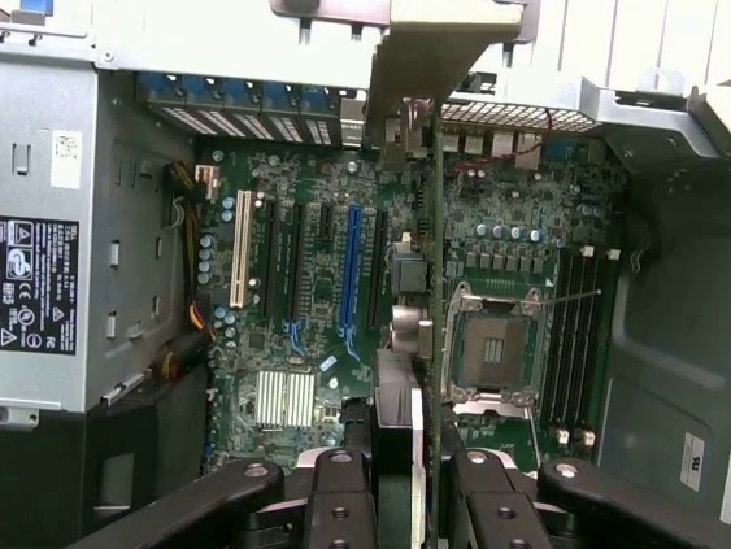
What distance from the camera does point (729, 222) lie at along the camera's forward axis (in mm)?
274

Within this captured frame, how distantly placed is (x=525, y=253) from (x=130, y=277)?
0.275 m

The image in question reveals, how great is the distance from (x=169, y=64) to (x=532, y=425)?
34.5cm

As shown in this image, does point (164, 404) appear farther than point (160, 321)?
No

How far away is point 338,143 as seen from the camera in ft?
1.180

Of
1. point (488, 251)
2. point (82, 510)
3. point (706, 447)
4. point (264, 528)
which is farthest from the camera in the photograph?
point (488, 251)

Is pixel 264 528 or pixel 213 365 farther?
pixel 213 365

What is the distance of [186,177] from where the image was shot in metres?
0.314

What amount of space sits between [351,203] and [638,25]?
268 mm

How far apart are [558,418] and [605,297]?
0.333ft

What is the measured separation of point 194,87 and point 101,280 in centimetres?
11.0

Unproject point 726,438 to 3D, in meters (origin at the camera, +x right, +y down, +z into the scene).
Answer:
(0.193, 0.087, 0.269)

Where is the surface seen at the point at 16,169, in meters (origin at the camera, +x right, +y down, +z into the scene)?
(-0.163, -0.049, 0.236)

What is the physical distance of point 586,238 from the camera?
39.0 cm

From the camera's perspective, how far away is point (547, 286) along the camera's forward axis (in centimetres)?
39.4

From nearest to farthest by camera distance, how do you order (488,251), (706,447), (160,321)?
(706,447)
(160,321)
(488,251)

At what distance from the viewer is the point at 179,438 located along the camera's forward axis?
32.4 centimetres

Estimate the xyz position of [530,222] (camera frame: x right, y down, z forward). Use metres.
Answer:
(0.126, -0.040, 0.389)

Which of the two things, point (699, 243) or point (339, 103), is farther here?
point (699, 243)

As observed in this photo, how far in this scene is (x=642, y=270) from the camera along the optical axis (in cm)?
36.9

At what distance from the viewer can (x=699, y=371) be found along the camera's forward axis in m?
0.297

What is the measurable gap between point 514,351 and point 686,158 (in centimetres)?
18.2

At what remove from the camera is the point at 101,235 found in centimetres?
25.2
